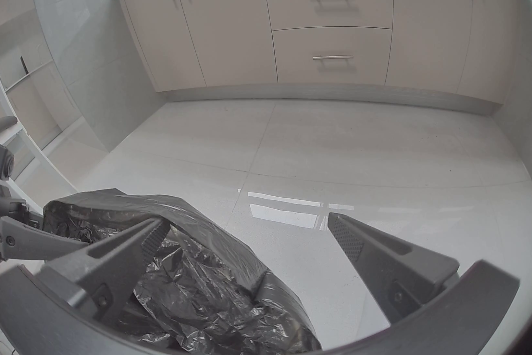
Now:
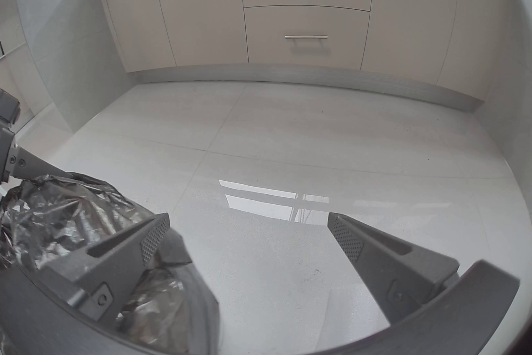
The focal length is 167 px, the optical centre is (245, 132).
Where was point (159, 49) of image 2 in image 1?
[189, 71]
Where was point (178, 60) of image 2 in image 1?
[208, 81]
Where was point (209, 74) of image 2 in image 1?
[238, 93]
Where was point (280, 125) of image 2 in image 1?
[314, 144]
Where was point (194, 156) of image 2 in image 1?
[236, 177]
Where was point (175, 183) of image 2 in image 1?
[222, 203]
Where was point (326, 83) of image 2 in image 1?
[351, 97]
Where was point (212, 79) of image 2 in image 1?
[241, 97]
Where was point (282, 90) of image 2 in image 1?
[311, 107]
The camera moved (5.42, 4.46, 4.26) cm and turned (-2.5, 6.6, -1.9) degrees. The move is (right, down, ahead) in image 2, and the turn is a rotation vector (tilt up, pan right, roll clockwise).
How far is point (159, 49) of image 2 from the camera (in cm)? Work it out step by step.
In image 1: (189, 71)
Lens distortion: too large to triangulate
Depth by eye ≈ 73.3 cm
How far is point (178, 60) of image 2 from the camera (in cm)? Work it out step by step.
In image 1: (208, 81)
Lens distortion: too large to triangulate
Depth by eye ≈ 75.3 cm
